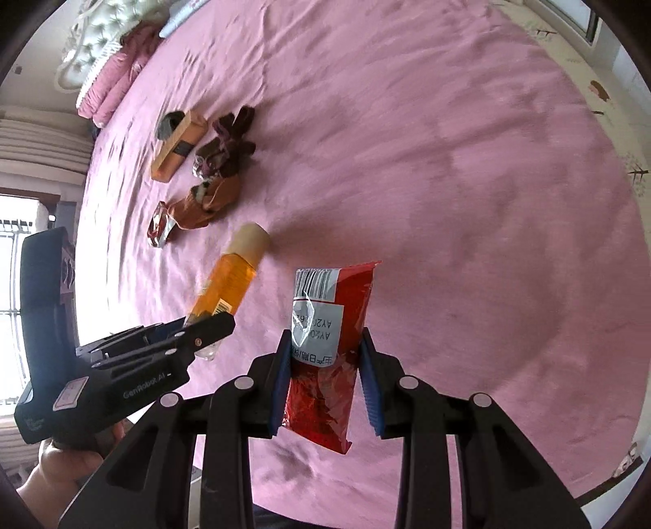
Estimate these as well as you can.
camera depth of point (x=436, y=110)	16.4 cm
camera depth of point (x=300, y=362)	10.4 cm
camera depth of point (x=113, y=319)	46.5 cm
